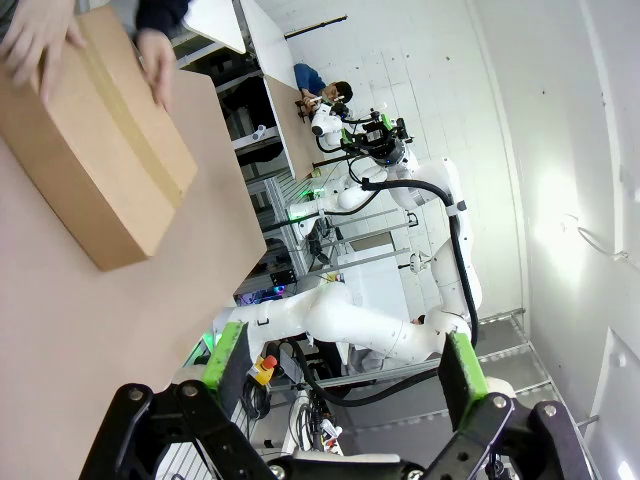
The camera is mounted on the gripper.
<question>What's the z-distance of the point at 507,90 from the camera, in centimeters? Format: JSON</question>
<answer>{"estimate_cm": 271.4}</answer>
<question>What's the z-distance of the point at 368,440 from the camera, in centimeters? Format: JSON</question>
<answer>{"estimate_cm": 305.5}</answer>
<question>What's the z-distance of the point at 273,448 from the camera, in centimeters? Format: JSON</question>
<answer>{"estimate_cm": 100.9}</answer>
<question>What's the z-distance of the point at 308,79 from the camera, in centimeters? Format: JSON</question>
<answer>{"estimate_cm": 262.8}</answer>
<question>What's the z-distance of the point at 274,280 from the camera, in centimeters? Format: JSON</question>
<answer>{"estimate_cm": 207.1}</answer>
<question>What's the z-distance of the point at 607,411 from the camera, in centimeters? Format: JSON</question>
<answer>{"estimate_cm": 191.8}</answer>
